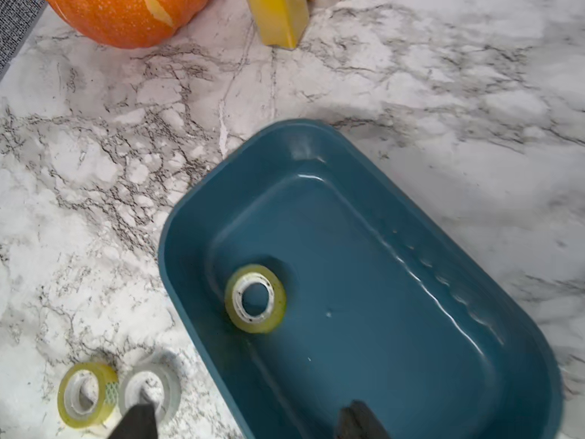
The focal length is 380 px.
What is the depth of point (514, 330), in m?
0.22
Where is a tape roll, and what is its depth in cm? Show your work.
Location: (254, 274)
Edge pixels: (224, 298), (285, 298)
Size in pixels = 285 - 224 = 61 px
True size ≈ 4.9 cm
Distance = focal length · true size / size in pixels = 380 · 4.9 / 61 = 30.5 cm
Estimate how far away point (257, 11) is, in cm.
36.8
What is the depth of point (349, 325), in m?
0.29
